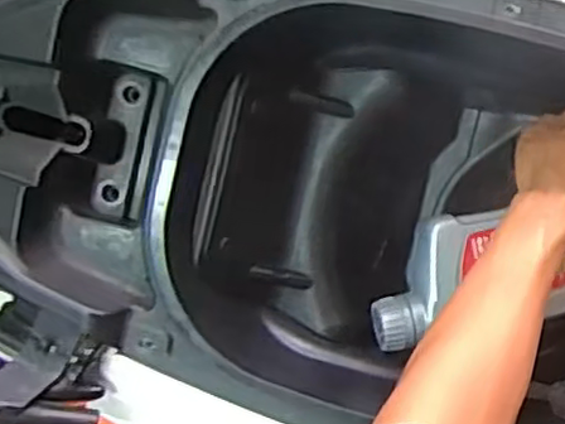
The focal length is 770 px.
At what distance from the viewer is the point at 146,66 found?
22.38 inches

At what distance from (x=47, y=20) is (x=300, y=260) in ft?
0.73

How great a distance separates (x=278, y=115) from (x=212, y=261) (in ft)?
0.37

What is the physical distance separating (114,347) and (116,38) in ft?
0.66

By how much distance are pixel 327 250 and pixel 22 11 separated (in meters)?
0.25

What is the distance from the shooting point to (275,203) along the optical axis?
60.4cm

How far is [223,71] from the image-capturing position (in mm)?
543

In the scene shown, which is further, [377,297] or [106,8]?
[377,297]

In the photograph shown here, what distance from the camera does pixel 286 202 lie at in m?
0.61

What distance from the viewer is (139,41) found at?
1.884 feet

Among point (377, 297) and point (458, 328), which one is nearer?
point (458, 328)

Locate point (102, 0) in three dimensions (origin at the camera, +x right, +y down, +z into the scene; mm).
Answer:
(-100, -127, 555)

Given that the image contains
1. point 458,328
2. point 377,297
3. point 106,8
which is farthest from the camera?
point 377,297

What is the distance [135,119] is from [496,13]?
0.848 feet

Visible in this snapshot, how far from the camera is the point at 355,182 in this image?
635 mm

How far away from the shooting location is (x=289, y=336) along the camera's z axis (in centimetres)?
61.5

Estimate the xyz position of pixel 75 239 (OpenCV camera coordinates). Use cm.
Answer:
(-12.7, 2.1, 58.0)

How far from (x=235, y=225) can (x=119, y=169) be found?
0.09 metres

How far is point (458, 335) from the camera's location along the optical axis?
443 mm

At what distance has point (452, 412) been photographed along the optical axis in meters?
0.40

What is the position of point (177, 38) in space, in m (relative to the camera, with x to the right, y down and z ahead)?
(-0.060, -0.111, 0.571)

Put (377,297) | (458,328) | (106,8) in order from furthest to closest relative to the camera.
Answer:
(377,297) → (106,8) → (458,328)
